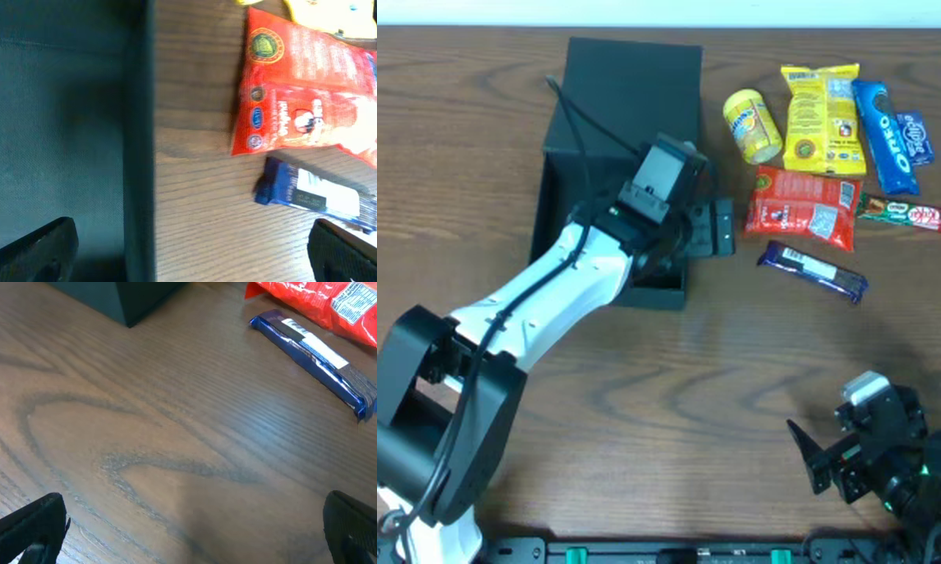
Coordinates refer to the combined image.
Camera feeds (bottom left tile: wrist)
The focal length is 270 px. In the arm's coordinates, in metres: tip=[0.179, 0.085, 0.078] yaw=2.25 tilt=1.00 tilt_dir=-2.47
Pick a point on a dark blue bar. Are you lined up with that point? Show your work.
Dark blue bar: pixel (316, 355)
Going straight down, the gripper lands at: (189, 544)
Gap right in the image ≈ 0.110 m
Gap up in the image ≈ 0.147 m
Image right, in the arm's axes = (cos(yaw), sin(yaw)) = (cos(2.25), sin(2.25)) = (-0.628, 0.778)
Image up, in the arm's axes = (-sin(yaw), cos(yaw)) = (-0.778, -0.628)
Move = gap right × image right + gap up × image up = 0.110 × (-0.628, 0.778) + 0.147 × (-0.778, -0.628) = (-0.183, -0.007) m
Goal = tip + move = (0.179, 0.085) + (-0.183, -0.007) = (-0.004, 0.078) m
Distance to move = √((-0.183)² + (-0.007)²) = 0.183 m
Lined up (within 0.02 m)? 0.183 ≥ 0.02, so no
